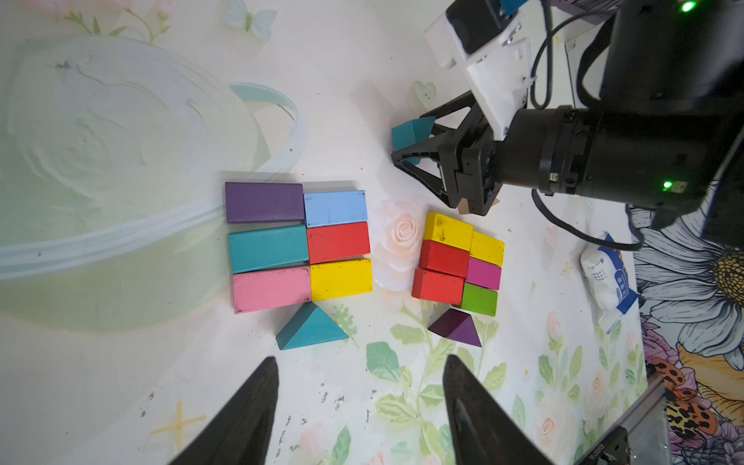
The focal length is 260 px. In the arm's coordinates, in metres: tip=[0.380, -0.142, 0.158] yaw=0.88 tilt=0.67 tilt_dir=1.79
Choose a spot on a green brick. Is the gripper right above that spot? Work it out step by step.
Green brick: pixel (479, 297)
Spot straight below the gripper: (293, 296)
Gap right in the image ≈ 0.222 m
Gap up in the image ≈ -0.023 m
Image right, in the arm's axes = (cos(yaw), sin(yaw)) = (cos(0.88), sin(0.88)) = (0.637, 0.771)
Image up, in the arm's axes = (-sin(yaw), cos(yaw)) = (-0.771, 0.637)
Move = gap right × image right + gap up × image up = 0.222 × (0.637, 0.771) + (-0.023) × (-0.771, 0.637) = (0.159, 0.157) m
Goal = tip + move = (0.380, -0.142) + (0.159, 0.157) = (0.539, 0.015) m
Length of the move = √(0.159² + 0.157²) = 0.223 m
Lined up (within 0.02 m)? 0.223 ≥ 0.02, so no
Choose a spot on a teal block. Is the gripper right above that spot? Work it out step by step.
Teal block: pixel (311, 328)
Spot straight below the gripper: (293, 296)
Gap right in the image ≈ 0.012 m
Gap up in the image ≈ -0.022 m
Image right, in the arm's axes = (cos(yaw), sin(yaw)) = (cos(0.88), sin(0.88)) = (0.637, 0.771)
Image up, in the arm's axes = (-sin(yaw), cos(yaw)) = (-0.771, 0.637)
Move = gap right × image right + gap up × image up = 0.012 × (0.637, 0.771) + (-0.022) × (-0.771, 0.637) = (0.025, -0.005) m
Goal = tip + move = (0.380, -0.142) + (0.025, -0.005) = (0.405, -0.147) m
Length of the move = √(0.025² + (-0.005)²) = 0.025 m
Lined up (within 0.02 m)? 0.025 ≥ 0.02, so no
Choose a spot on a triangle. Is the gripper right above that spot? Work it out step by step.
Triangle: pixel (453, 326)
Spot straight below the gripper: (293, 296)
Gap right in the image ≈ 0.170 m
Gap up in the image ≈ -0.046 m
Image right, in the arm's axes = (cos(yaw), sin(yaw)) = (cos(0.88), sin(0.88)) = (0.637, 0.771)
Image up, in the arm's axes = (-sin(yaw), cos(yaw)) = (-0.771, 0.637)
Move = gap right × image right + gap up × image up = 0.170 × (0.637, 0.771) + (-0.046) × (-0.771, 0.637) = (0.144, 0.102) m
Goal = tip + move = (0.380, -0.142) + (0.144, 0.102) = (0.524, -0.040) m
Length of the move = √(0.144² + 0.102²) = 0.176 m
Lined up (within 0.02 m)? 0.176 ≥ 0.02, so no
